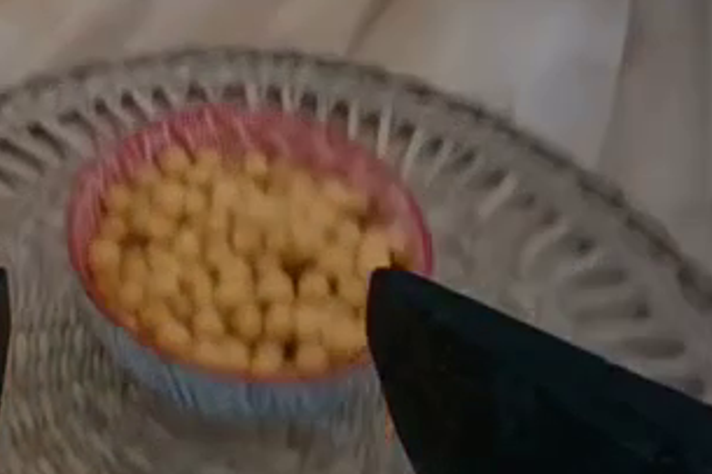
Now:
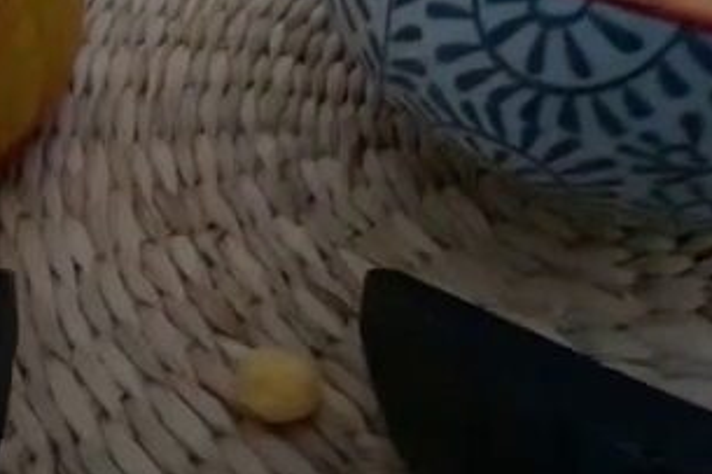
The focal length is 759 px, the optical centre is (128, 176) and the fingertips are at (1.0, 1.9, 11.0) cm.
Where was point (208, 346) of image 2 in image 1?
out of view
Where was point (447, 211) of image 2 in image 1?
[172, 413]
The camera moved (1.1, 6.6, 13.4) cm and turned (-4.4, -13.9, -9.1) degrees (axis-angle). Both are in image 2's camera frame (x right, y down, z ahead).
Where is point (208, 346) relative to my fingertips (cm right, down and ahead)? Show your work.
In image 1: out of view, so can't triangulate
Depth ≈ 12.9 cm
Right of the camera = (x - centre x) × depth / focal length = (208 - 128) × 12.9 / 759 = 1.4 cm
Down from the camera = (y - centre y) × depth / focal length = (346 - 176) × 12.9 / 759 = 2.9 cm
From the fingertips = (right, down, depth) - fingertips = (1.4, 2.9, 12.9) - (1.0, 1.9, 11.0) = (0.4, 1.0, 1.9) cm
Between the fingers? maybe
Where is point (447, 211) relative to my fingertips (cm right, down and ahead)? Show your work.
In image 1: (172, 413)
Lens distortion: small
With the camera's turn undone = (172, 413) rotated by (4.4, 13.9, 9.1) degrees = (324, 377)
Shift in y = 377 - 211 = 166 px
Pixels from centre = 377 - 176 = 201 px
Depth = (focal length × move down - pixels from centre × move ahead) / shift = (759 × 6.6 - 201 × 13.4) / 166 = (5009.4 - 2693.4) / 166 = 2316 / 166 = 14.0 cm
Right of the camera = (x - centre x) × depth / focal length = (447 - 128) × 14.0 / 759 = 5.9 cm
Down from the camera = (y - centre y) × depth / focal length = (211 - 176) × 14.0 / 759 = 0.6 cm
From the fingertips = (right, down, depth) - fingertips = (5.9, 0.6, 14.0) - (1.0, 1.9, 11.0) = (4.9, -1.3, 3.0) cm
Between the fingers? no
